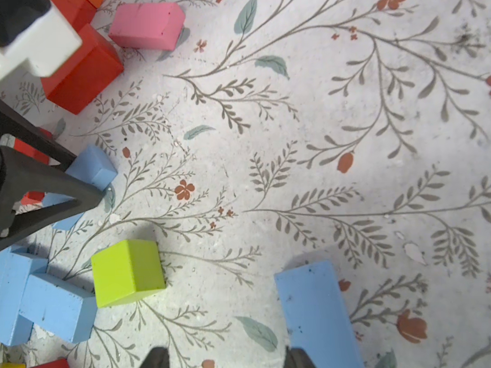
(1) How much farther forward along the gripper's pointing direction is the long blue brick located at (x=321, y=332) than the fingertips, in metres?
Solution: 0.038 m in the pointing direction.
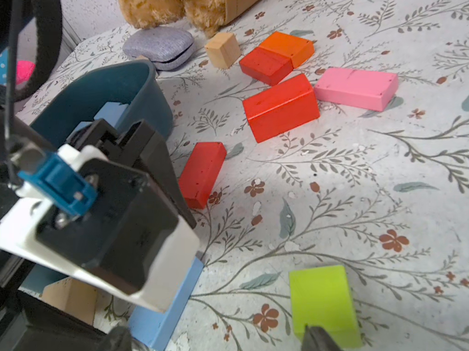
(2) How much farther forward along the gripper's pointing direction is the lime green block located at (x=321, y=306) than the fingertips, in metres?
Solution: 0.047 m in the pointing direction.
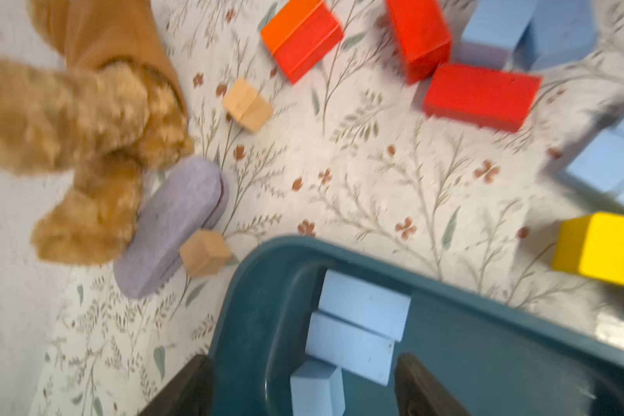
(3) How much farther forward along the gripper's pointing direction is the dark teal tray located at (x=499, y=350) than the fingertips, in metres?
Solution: 0.043 m in the pointing direction.
